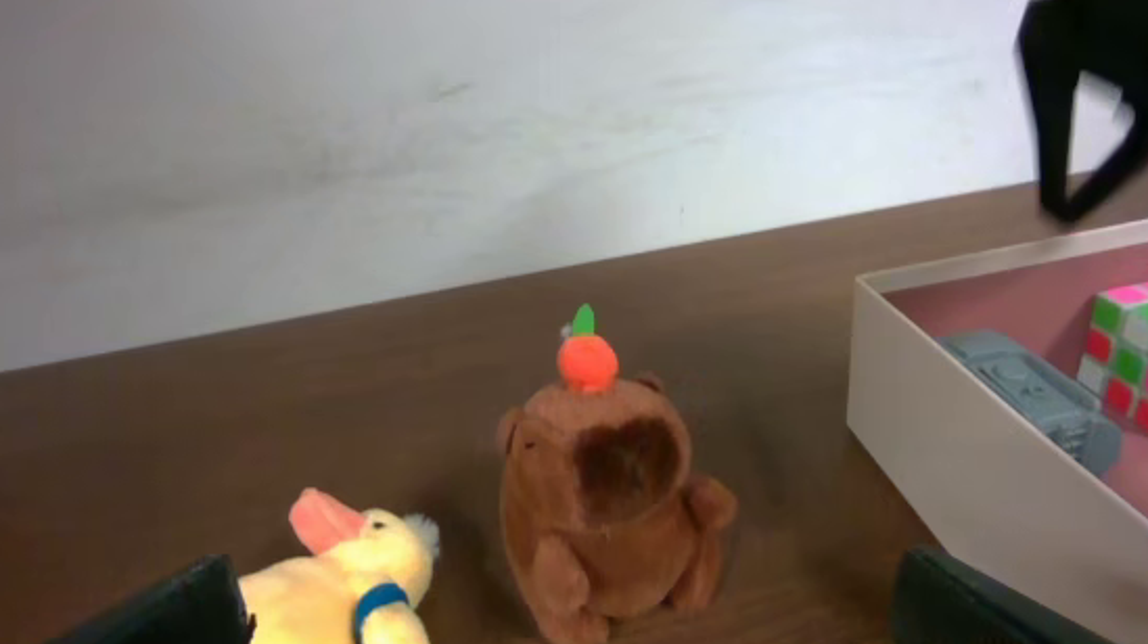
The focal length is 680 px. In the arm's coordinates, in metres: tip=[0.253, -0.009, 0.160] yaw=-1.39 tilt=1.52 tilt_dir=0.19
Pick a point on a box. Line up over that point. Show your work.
Box: at (1119, 550)
Where the gripper would land: below the picture
Gap right in the picture ≈ 0.146 m
Gap up in the picture ≈ 0.074 m
Picture right, in the arm's axes = (cos(yaw), sin(yaw)) = (cos(-1.39), sin(-1.39)) = (0.180, -0.984)
Picture up, in the arm's axes = (-sin(yaw), cos(yaw)) = (0.984, 0.180)
Move = gap right × picture right + gap up × picture up = 0.146 × (0.180, -0.984) + 0.074 × (0.984, 0.180) = (0.099, -0.130) m
Target = tip + move = (0.253, -0.009) + (0.099, -0.130) = (0.352, -0.139) m
Length of the move = √(0.099² + (-0.130)²) = 0.163 m
Lined up before moving (within 0.02 m)? 0.163 ≥ 0.02, so no
